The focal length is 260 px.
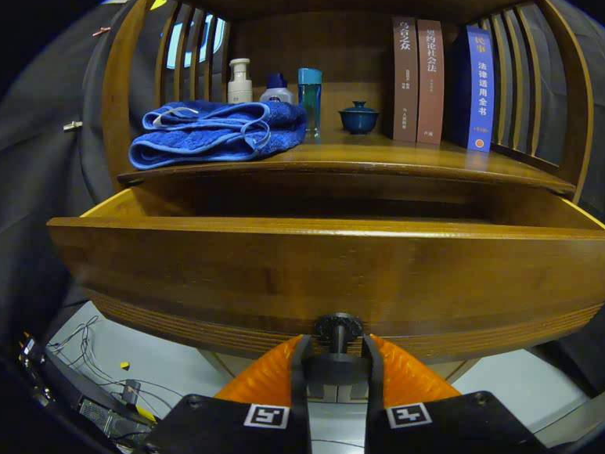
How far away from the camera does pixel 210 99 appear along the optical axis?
0.42m

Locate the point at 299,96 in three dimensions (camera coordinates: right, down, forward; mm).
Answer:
(-13, -253, 383)

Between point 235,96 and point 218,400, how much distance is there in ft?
1.52

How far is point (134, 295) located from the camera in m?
0.17

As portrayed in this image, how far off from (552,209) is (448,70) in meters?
0.35

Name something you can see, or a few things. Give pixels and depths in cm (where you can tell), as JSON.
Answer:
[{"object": "dark round knob", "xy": [336, 328]}, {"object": "drawer", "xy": [342, 223]}, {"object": "tall teal bottle", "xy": [309, 98], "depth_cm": 38.1}, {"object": "folded blue towel", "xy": [215, 132], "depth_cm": 22.3}, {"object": "blue cap", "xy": [277, 80], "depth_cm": 38.5}, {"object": "wooden cabinet", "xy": [123, 85]}]

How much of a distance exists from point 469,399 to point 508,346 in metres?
0.12

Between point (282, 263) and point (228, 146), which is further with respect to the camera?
point (228, 146)

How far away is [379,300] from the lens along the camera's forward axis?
0.432 ft

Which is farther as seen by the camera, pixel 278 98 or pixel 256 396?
pixel 278 98

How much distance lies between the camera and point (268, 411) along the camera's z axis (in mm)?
63

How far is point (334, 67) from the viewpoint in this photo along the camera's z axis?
1.437 feet

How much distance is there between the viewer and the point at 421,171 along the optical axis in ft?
0.62

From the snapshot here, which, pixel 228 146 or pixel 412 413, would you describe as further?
pixel 228 146

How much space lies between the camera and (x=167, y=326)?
0.17 metres

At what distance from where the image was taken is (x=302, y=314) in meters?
0.14

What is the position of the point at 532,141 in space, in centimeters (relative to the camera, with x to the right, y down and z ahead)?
(30.3, -14.2, 22.1)

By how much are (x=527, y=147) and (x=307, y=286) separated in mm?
365
